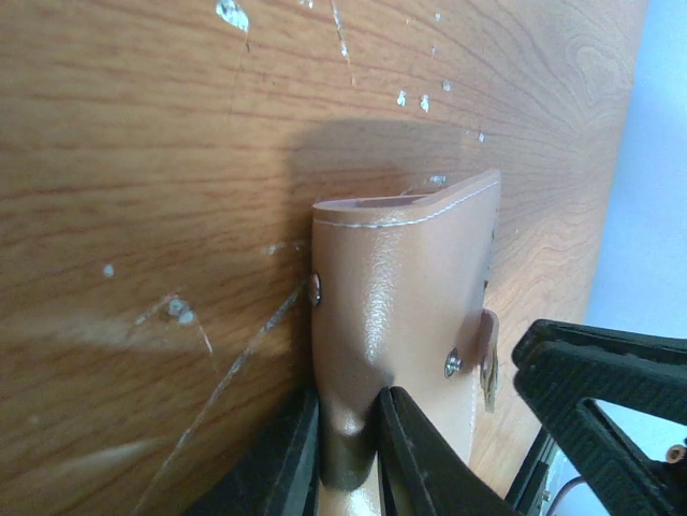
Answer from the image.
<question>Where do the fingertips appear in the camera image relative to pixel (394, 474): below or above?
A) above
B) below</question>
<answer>A)</answer>
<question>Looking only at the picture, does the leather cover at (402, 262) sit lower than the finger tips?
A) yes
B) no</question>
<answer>B)</answer>
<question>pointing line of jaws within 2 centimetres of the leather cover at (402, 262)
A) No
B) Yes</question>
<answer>A)</answer>
